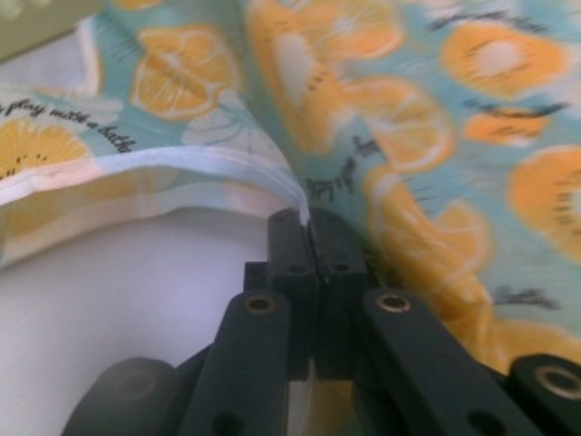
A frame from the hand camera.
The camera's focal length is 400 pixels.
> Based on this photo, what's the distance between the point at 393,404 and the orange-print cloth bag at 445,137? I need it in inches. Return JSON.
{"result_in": 4.1}
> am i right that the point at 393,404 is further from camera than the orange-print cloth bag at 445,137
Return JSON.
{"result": false}
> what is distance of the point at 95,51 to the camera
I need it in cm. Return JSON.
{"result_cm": 17.2}
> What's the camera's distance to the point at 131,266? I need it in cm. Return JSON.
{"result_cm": 11.8}
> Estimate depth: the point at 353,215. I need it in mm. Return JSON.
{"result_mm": 97}
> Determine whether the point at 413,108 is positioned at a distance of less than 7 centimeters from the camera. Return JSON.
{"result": false}
